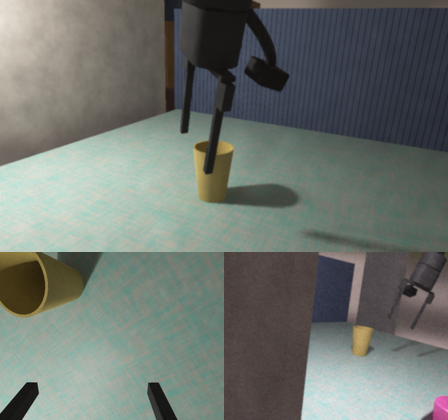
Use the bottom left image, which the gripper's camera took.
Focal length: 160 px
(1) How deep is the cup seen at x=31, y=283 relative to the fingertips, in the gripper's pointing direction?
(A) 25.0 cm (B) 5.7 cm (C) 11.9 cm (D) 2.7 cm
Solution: (C)
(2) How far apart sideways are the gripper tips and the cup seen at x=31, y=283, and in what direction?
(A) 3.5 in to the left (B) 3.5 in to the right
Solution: (A)
